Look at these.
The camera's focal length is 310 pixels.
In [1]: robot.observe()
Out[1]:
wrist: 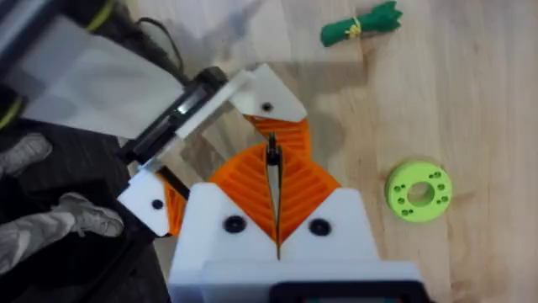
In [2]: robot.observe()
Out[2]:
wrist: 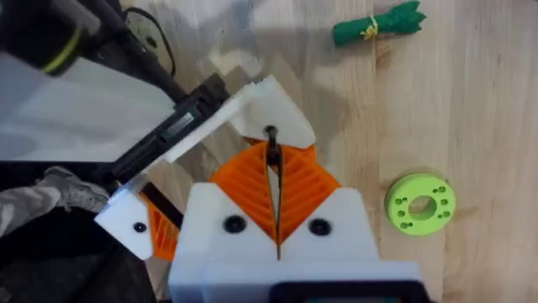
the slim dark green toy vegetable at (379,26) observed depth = 33.8 centimeters
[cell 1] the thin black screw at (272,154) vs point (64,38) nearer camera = Point (64,38)
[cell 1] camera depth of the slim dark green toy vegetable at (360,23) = 37.7 centimeters
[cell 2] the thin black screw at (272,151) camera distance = 18.3 centimeters
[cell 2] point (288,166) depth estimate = 17.5 centimeters
